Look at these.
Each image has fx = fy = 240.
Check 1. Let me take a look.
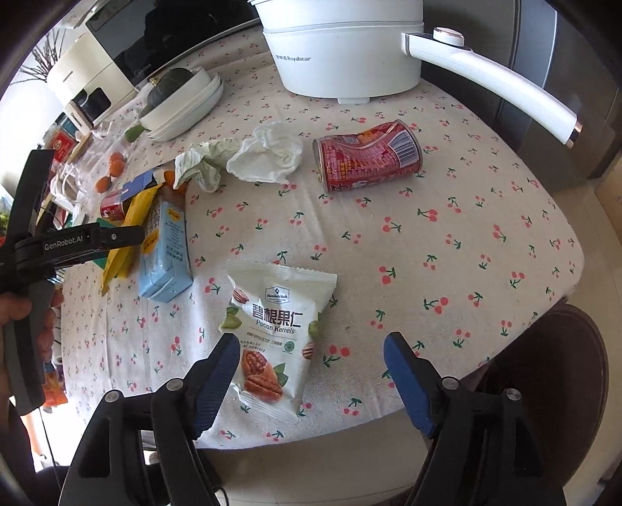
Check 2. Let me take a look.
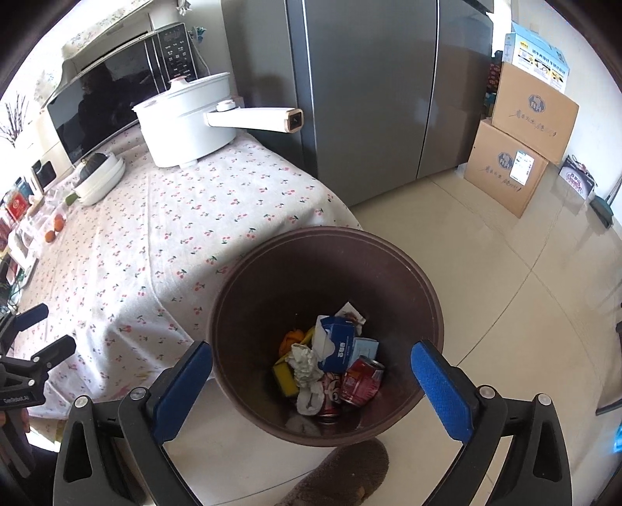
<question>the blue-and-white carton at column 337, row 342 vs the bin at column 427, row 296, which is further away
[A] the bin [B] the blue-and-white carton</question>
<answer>B</answer>
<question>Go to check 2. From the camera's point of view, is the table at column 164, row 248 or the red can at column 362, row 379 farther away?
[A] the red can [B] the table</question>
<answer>A</answer>
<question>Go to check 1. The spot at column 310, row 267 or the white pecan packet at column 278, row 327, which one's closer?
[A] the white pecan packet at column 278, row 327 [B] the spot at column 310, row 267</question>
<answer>A</answer>
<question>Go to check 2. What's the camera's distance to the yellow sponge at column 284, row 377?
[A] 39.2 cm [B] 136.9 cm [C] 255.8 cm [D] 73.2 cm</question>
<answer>A</answer>
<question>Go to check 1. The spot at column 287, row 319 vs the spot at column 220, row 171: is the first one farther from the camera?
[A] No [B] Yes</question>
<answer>A</answer>
